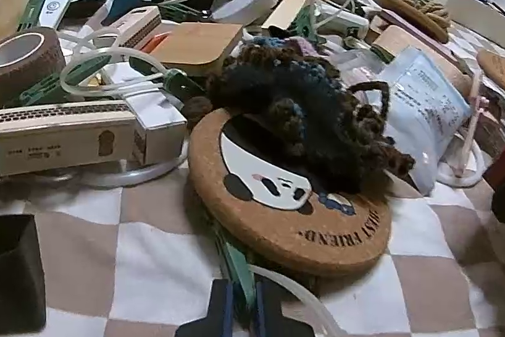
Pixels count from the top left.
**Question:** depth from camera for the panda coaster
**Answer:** I'd say 5.6 inches.

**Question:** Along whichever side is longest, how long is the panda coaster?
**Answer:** I'd put the panda coaster at 3.4 inches.

